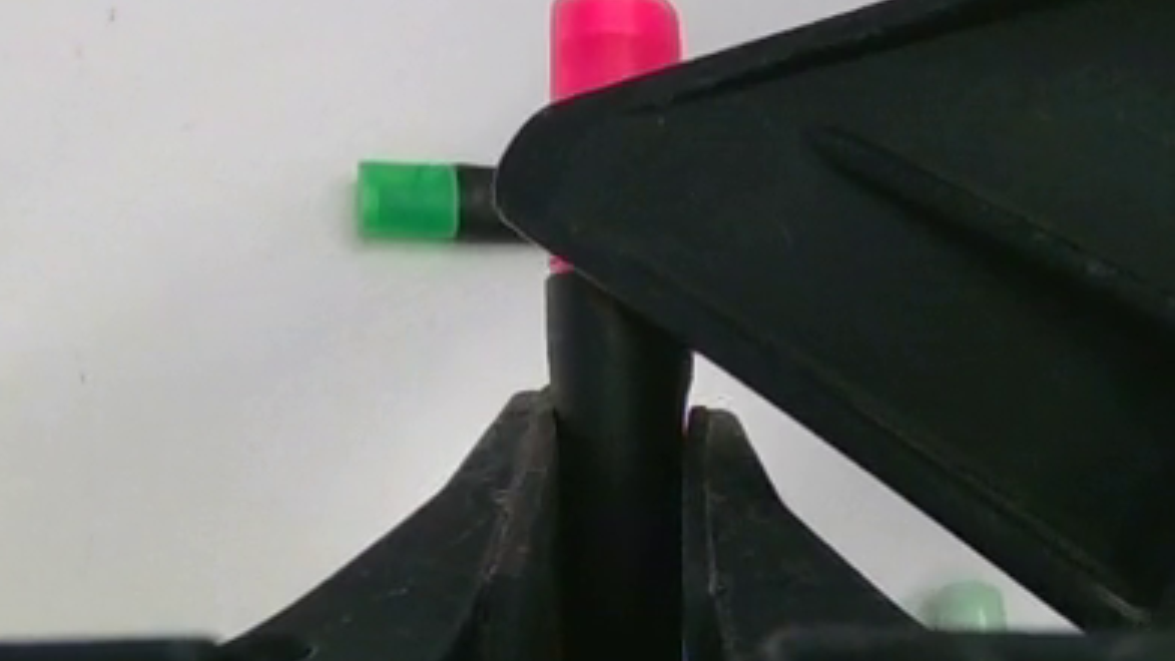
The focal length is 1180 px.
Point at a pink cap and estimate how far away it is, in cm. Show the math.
Position in the image: (614, 31)
Endpoints: (552, 49), (673, 13)
Size in pixels = √((673 − 552)² + (49 − 13)²) = 126 px
Physical size ≈ 1.5 cm
Distance from the camera = focal length × physical size ÷ size in pixels = 1180 × 1.5 ÷ 126 = 14.0 cm
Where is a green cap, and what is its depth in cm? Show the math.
Position in the image: (407, 202)
Endpoints: (359, 201), (458, 201)
Size in pixels = 458 − 359 = 99 px
Physical size ≈ 3.2 cm
Distance from the camera = focal length × physical size ÷ size in pixels = 1180 × 3.2 ÷ 99 = 38.1 cm
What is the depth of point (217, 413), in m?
0.359
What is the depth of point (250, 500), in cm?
35.1
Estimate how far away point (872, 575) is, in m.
0.404
